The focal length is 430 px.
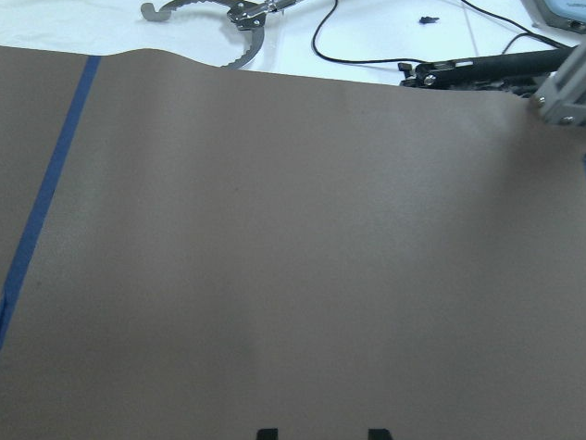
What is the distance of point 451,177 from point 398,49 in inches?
11.73

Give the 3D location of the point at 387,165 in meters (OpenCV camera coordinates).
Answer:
(0.071, -0.041, 0.323)

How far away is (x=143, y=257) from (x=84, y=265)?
0.034 m

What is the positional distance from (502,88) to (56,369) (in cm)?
47.9

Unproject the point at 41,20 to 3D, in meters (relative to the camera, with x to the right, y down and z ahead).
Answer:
(-0.289, -0.229, 0.493)

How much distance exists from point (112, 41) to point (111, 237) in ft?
1.070

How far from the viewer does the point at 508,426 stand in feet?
0.794

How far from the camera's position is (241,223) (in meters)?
0.284

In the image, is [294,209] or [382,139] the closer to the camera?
[294,209]

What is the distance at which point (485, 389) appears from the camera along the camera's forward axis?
25.1cm

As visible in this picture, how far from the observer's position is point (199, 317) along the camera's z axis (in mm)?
251

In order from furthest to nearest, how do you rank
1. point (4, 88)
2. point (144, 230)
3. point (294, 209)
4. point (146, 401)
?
point (4, 88)
point (294, 209)
point (144, 230)
point (146, 401)

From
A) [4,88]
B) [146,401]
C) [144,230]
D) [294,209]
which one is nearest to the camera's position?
[146,401]

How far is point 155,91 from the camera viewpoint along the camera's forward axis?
0.331 metres

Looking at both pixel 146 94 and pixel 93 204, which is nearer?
pixel 93 204

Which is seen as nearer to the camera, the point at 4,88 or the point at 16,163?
the point at 16,163

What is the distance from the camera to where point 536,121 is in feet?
1.193

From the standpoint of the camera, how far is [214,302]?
256 millimetres

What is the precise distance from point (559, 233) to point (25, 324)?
352mm

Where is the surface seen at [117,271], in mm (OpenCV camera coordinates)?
(-105, 31, 258)

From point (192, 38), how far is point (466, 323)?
1.432ft

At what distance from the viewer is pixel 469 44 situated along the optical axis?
578mm

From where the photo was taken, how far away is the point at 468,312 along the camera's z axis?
27.3cm
